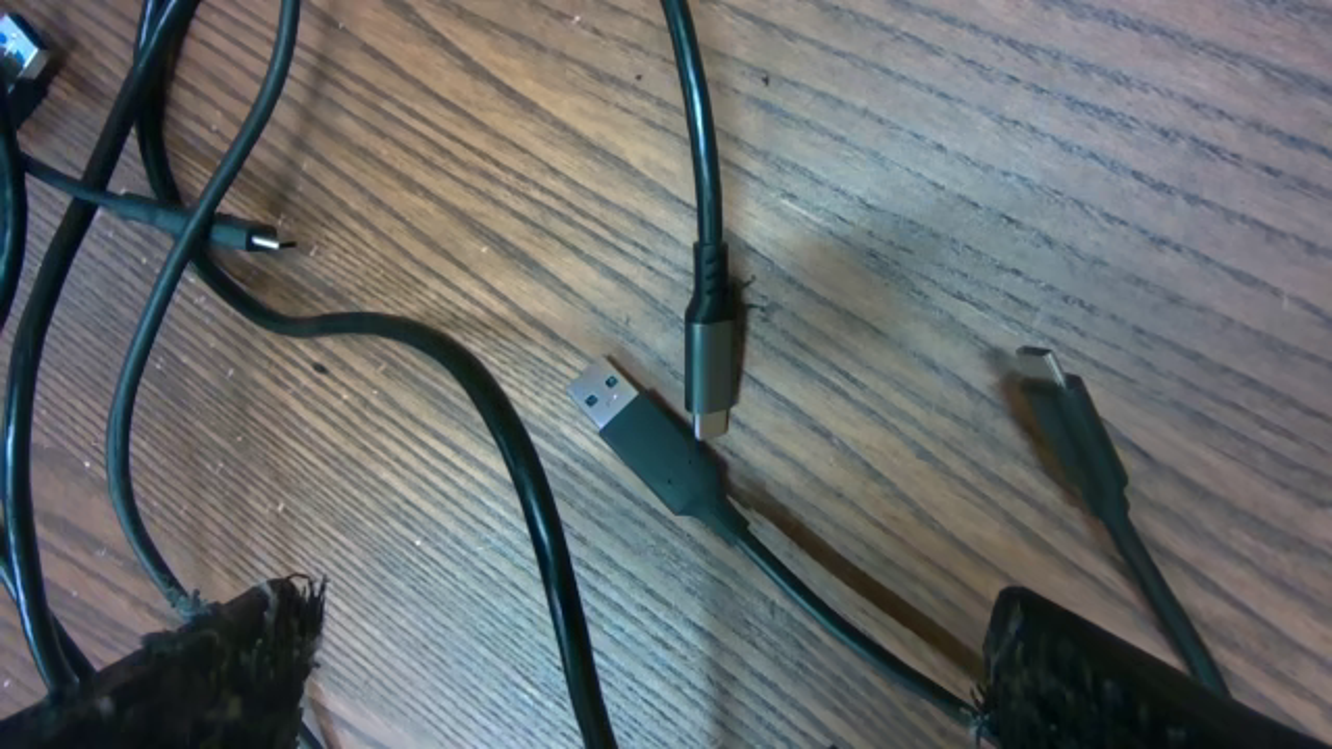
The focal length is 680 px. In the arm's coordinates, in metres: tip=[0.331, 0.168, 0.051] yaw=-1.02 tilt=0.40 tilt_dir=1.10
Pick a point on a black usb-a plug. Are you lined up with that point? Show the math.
Black usb-a plug: pixel (646, 433)
Where the gripper would land: (713, 512)
Error right in the image ~ -0.015 m
Error up in the image ~ 0.016 m
Image right, in the arm's axes = (cos(yaw), sin(yaw)) = (cos(-1.02), sin(-1.02)) = (0.523, -0.852)
Image up, in the arm's axes = (-sin(yaw), cos(yaw)) = (0.852, 0.523)
Move = error right * image right + error up * image up = -0.015 * (0.523, -0.852) + 0.016 * (0.852, 0.523) = (0.006, 0.021) m
New position = tip + move = (0.331, 0.168) + (0.006, 0.021) = (0.337, 0.189) m
Length of the move = sqrt(0.006**2 + 0.021**2) = 0.022 m
Lined up (within 0.02 m)? 0.022 >= 0.02, so no
